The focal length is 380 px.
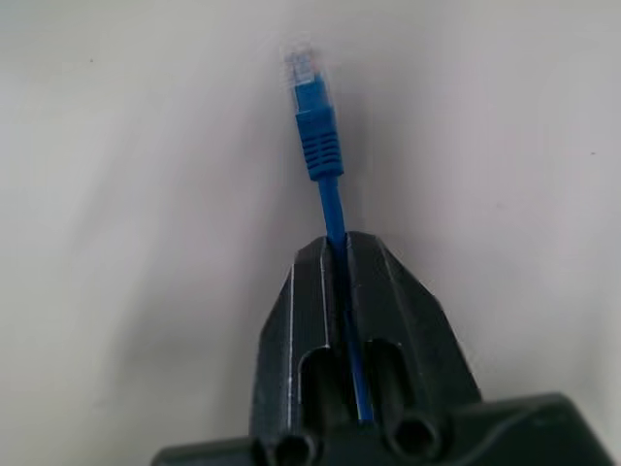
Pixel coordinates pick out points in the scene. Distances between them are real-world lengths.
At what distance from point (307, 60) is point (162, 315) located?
0.08 metres

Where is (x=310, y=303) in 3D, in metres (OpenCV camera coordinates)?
(0.001, 0.013, 0.071)

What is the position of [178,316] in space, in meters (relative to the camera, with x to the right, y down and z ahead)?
(-0.034, 0.023, 0.103)

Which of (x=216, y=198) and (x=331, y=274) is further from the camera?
(x=216, y=198)

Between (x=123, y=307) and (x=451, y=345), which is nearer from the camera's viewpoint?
(x=451, y=345)

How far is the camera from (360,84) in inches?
4.37

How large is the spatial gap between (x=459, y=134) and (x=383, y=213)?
0.100 ft

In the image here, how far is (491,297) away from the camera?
3.77 inches

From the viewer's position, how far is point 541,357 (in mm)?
91

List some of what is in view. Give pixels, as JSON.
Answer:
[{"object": "blue cable", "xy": [320, 136]}]

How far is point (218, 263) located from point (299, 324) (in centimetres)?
4.6

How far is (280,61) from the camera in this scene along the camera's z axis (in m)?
0.11

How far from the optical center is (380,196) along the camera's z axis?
0.11 meters

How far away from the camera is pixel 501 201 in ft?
0.33

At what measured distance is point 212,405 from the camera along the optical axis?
0.314 feet

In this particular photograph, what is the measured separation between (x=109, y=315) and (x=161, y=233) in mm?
26

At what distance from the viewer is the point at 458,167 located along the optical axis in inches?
4.12

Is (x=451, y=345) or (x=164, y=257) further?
(x=164, y=257)
